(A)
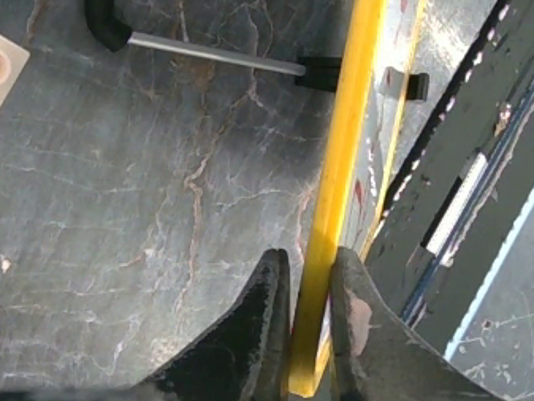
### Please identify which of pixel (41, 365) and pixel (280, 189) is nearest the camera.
pixel (41, 365)

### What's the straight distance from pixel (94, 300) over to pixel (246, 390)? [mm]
about 221 millimeters

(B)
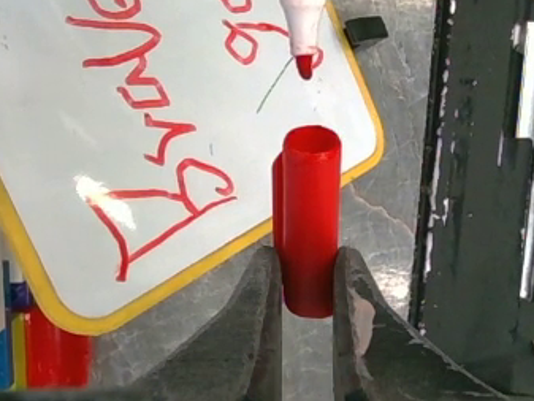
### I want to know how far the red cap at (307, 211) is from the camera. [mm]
about 131 millimeters

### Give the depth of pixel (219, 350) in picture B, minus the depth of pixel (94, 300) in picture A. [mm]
-195 millimeters

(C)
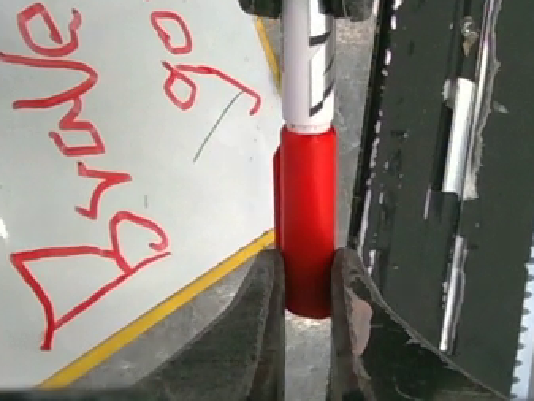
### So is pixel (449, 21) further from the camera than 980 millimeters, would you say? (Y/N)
N

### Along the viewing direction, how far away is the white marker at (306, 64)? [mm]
about 123 millimeters

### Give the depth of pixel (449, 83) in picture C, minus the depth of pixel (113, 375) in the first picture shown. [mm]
104 millimeters

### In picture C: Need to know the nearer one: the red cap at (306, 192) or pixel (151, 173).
the red cap at (306, 192)

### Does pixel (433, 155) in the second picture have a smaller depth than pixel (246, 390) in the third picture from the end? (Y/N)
N

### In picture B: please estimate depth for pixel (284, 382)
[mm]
about 413 millimeters

